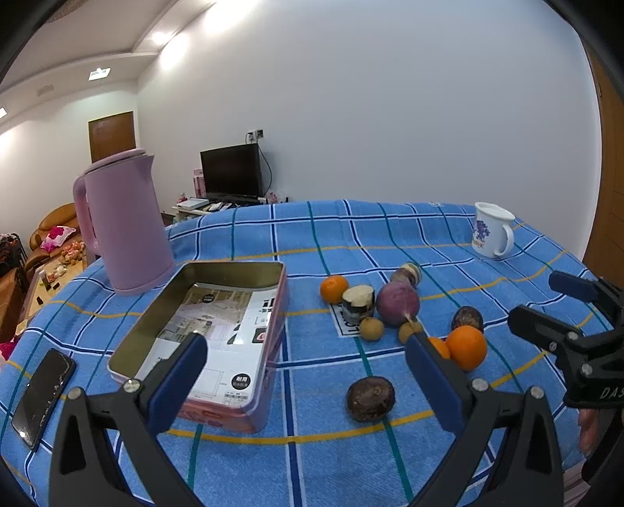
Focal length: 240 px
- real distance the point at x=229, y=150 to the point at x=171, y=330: 1904 mm
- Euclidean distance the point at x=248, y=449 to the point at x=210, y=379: 83 mm
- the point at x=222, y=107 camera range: 1772 mm
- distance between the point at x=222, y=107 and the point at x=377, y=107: 1455 mm
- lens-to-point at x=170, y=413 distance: 66 mm
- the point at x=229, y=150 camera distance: 1764 mm
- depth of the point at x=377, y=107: 1170 mm
